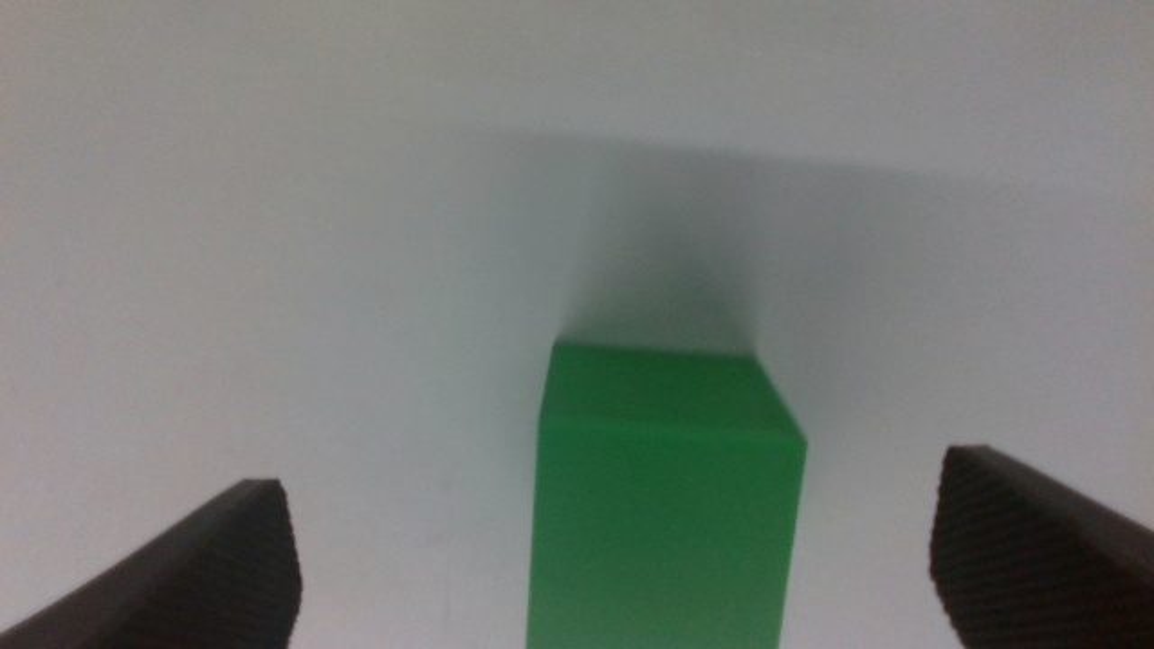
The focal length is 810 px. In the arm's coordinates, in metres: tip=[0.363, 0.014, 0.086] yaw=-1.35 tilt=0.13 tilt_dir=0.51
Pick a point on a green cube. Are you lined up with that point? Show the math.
Green cube: pixel (671, 442)
Going straight down, the gripper lands at: (611, 442)
Error right in the image: about 0.011 m
Error up in the image: about 0.000 m
Image right, in the arm's axes = (cos(yaw), sin(yaw)) = (cos(-1.35), sin(-1.35)) = (0.219, -0.976)
Image up, in the arm's axes = (-sin(yaw), cos(yaw)) = (0.976, 0.219)
Move = error right * image right + error up * image up = 0.011 * (0.219, -0.976) + 0.000 * (0.976, 0.219) = (0.002, -0.011) m
New position = tip + move = (0.363, 0.014) + (0.002, -0.011) = (0.365, 0.003) m
Distance to move = sqrt(0.002^2 + (-0.011)^2) = 0.011 m
Lined up (within 0.02 m)? 0.011 < 0.02, so yes
